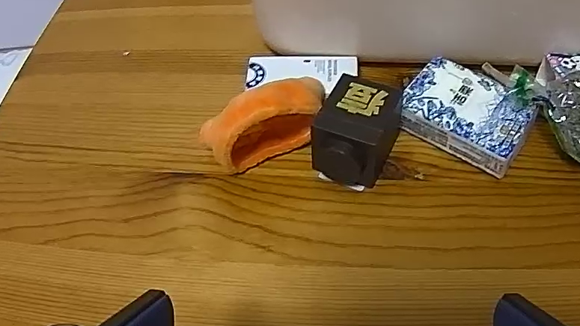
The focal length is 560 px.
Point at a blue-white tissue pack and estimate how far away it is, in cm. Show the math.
Position in the image: (453, 108)
Edges: (408, 84), (523, 142)
Span in the image = sqrt((523 - 408)^2 + (142 - 84)^2) = 129 px
Actual span: about 6.4 cm
Distance from the camera = focal length * actual span / span in the image = 560 * 6.4 / 129 = 27.8 cm
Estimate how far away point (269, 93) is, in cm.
25.2
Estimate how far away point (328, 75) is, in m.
0.295
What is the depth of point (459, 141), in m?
0.265
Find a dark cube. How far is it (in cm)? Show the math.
Position in the image: (357, 125)
Edges: (337, 181), (371, 81)
Span in the image = sqrt((371 - 337)^2 + (181 - 81)^2) = 106 px
Actual span: about 5.1 cm
Distance from the camera = focal length * actual span / span in the image = 560 * 5.1 / 106 = 26.9 cm
